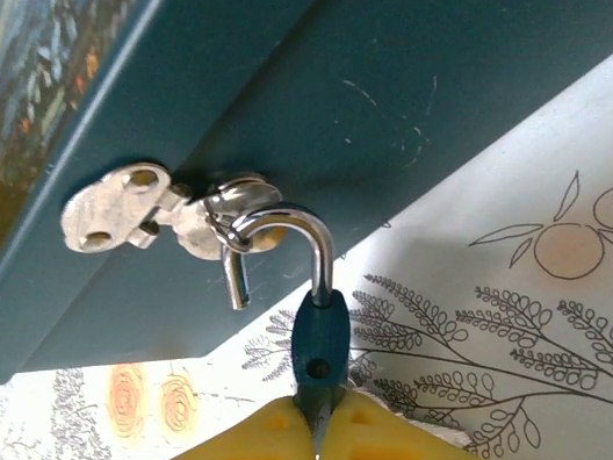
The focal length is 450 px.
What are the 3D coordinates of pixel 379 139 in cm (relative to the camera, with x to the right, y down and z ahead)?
(1.3, -1.6, 8.2)

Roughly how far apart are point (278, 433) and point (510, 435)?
0.046 m

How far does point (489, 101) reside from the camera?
0.272ft

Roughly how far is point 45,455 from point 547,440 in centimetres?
26.7

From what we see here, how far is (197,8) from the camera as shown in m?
0.046

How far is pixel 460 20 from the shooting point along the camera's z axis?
64 millimetres

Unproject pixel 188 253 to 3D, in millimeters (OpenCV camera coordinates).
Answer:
(-24, 5, 92)

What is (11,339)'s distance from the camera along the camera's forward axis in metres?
0.088

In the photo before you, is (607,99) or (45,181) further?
(607,99)

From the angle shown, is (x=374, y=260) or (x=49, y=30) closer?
(x=49, y=30)

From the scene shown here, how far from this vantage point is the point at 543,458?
80 millimetres

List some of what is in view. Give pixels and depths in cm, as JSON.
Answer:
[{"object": "hasp", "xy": [127, 209], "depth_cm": 6.6}, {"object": "blue tin", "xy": [423, 87], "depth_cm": 7.4}, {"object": "silver shackle", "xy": [289, 218], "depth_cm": 7.8}, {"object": "padlock", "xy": [318, 333], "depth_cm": 8.9}]

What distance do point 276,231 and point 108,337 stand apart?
5.9cm

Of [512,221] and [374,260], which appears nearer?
[512,221]

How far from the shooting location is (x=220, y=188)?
74mm

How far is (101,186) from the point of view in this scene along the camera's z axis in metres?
0.061

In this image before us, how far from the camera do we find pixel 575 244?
0.270 ft
